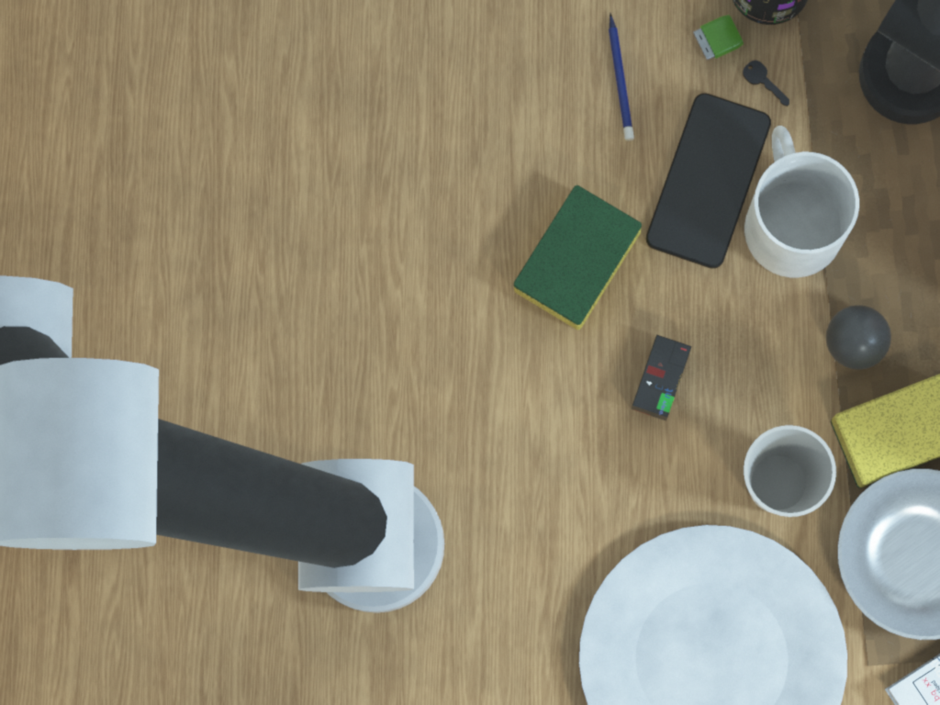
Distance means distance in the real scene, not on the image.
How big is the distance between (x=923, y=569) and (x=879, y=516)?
6.0 cm

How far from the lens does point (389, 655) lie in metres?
1.908

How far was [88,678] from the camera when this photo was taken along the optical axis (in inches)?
75.46

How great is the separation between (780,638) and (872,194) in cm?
40.8

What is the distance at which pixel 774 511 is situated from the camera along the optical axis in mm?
1812

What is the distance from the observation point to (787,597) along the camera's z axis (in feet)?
6.204

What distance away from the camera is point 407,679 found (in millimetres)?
1904

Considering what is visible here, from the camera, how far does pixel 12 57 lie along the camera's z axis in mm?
2012

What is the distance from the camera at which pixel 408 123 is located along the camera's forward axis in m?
1.985

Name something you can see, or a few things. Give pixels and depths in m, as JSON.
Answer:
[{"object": "phone", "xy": [708, 181], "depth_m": 1.956}, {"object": "cup", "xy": [789, 471], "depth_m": 1.915}]

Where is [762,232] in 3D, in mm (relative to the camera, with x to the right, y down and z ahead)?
(250, -103, 1854)

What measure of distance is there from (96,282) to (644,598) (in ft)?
1.876

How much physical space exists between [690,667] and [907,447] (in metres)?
0.269

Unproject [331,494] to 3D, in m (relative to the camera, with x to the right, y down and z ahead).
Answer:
(-0.100, 0.103, 1.571)

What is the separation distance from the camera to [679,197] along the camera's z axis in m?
1.954
